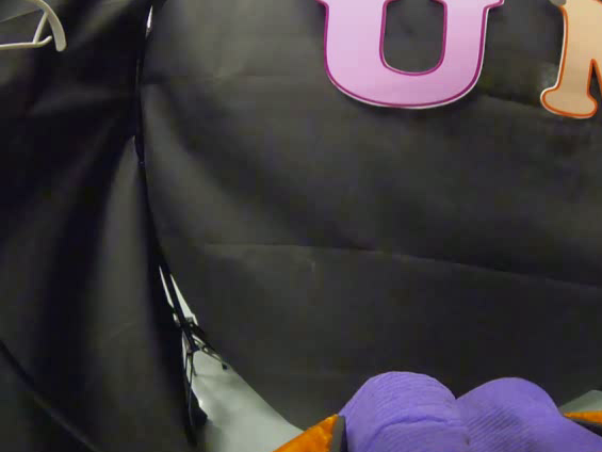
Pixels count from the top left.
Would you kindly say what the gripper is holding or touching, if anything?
It is not clear whether the gripper is holding or touching anything, though there is soft purple ribbed material at the bottom edge of the view.
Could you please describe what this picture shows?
The picture shows dark, creased sheet material with decorative letter shapes along the top, a gap showing a pale surface at the lower left, and purple ribbed fabric with bits of orange at the bottom.
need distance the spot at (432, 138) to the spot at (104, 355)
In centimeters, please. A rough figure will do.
70
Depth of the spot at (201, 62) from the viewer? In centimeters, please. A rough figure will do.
52
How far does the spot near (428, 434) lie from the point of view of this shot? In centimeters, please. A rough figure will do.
10
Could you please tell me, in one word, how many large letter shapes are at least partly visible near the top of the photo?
Two
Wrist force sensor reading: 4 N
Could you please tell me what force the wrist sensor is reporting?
The wrist force sensor is reporting 4 N.
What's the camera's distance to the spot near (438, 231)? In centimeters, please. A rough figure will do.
51
